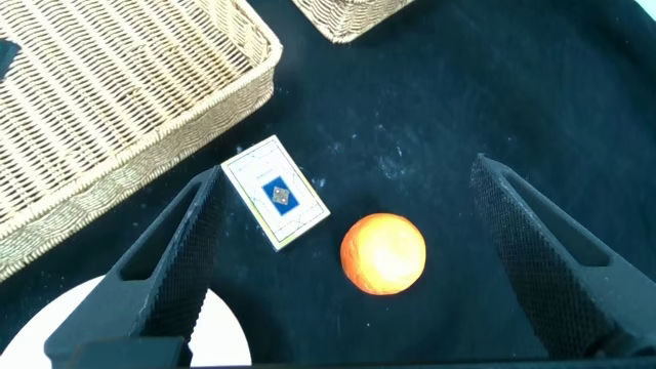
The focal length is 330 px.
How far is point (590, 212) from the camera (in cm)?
40.7
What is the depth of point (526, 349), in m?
0.33
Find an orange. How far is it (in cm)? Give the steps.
Location: (383, 245)
Opposite edges: (340, 254), (424, 254)
Span in pixels = 424 - 340 = 84 px
Physical span ≈ 7.0 cm
Depth = focal length · physical span / span in pixels = 330 · 7.0 / 84 = 27.5 cm
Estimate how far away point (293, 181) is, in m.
0.31
